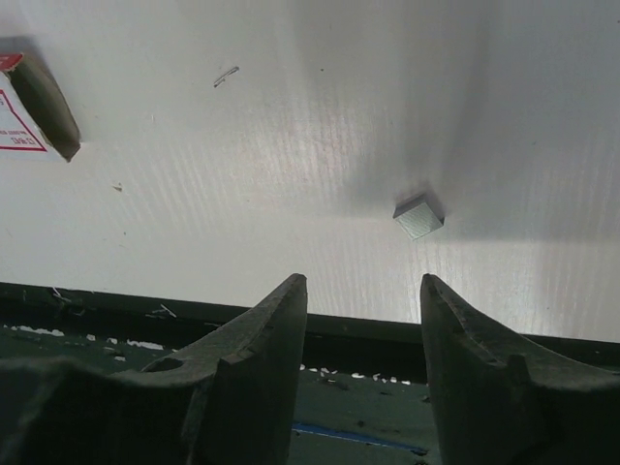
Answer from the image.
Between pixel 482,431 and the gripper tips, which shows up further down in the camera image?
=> In the camera image, pixel 482,431 appears further down.
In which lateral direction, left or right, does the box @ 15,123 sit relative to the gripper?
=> Hmm, left.
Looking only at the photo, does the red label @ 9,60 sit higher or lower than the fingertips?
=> In the photo, the red label @ 9,60 appears higher than the fingertips.
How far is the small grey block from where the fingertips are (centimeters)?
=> Close to 3 centimeters.
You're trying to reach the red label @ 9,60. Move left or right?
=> Left, I think.
